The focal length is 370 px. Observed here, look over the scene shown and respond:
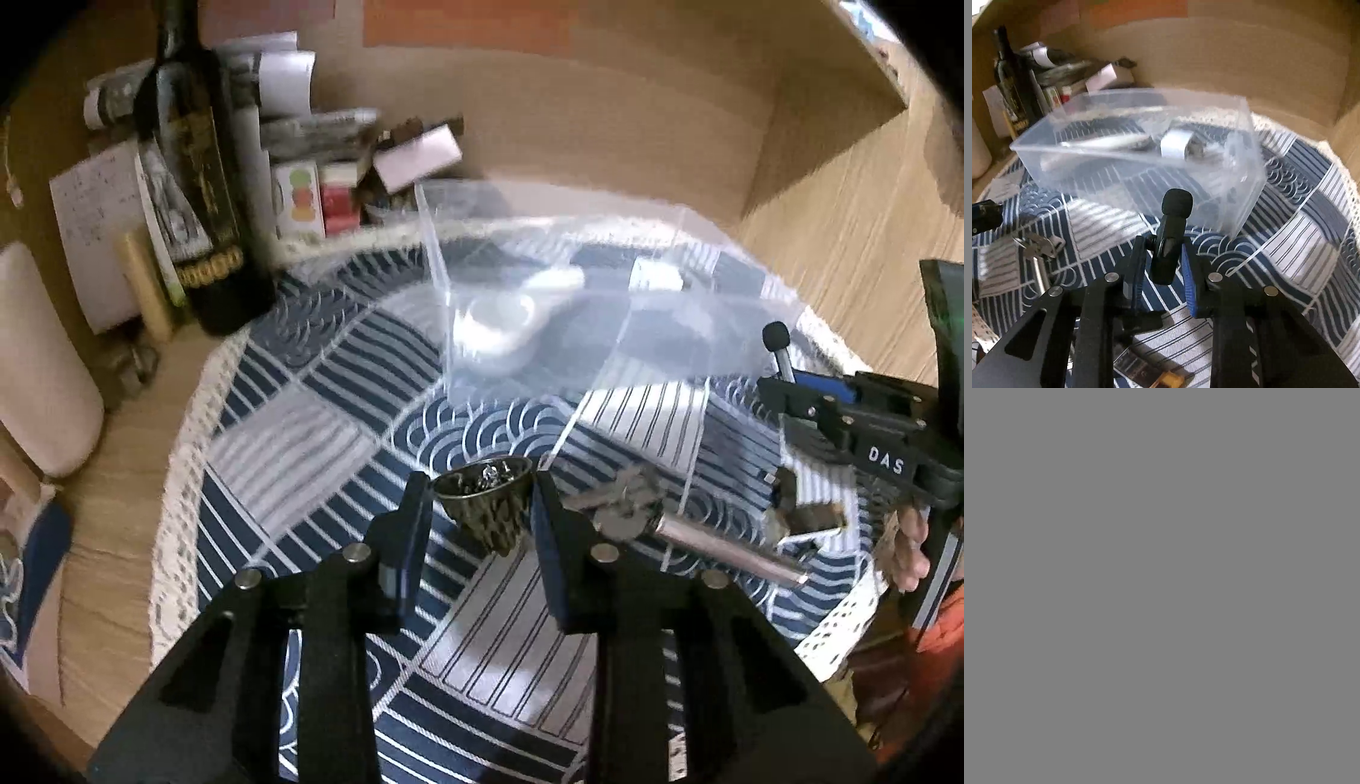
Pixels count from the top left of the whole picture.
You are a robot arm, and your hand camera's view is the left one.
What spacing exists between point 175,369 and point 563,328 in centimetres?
26.3

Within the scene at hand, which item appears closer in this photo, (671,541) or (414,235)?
(671,541)

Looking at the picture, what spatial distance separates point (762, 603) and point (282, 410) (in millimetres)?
274

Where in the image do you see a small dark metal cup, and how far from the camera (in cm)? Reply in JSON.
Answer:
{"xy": [486, 505], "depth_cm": 11.2}

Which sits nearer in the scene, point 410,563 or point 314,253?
point 410,563

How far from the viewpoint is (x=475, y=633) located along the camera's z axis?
117mm

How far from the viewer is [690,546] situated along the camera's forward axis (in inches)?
5.60

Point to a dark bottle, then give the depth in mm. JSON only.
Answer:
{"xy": [199, 199], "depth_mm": 153}

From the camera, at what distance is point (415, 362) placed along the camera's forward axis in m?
0.209

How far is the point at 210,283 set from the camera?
194mm

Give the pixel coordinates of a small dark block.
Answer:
(801, 517)

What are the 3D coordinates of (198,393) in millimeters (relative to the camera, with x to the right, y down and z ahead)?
(-178, 1, 183)

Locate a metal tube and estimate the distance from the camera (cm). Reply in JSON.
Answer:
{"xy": [681, 530], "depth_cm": 14.3}

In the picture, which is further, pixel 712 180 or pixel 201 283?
pixel 712 180

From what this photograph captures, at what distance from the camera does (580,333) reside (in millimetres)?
169

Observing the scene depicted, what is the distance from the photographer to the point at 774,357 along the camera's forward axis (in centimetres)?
21.8

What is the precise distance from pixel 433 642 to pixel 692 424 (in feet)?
0.606

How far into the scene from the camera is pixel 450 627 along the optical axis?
118 mm

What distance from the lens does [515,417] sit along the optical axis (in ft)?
0.629

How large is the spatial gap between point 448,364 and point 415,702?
144 mm

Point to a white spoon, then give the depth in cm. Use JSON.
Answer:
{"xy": [513, 314], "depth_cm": 15.1}

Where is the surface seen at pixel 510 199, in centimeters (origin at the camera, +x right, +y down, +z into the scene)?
(2.3, -15.3, 26.9)
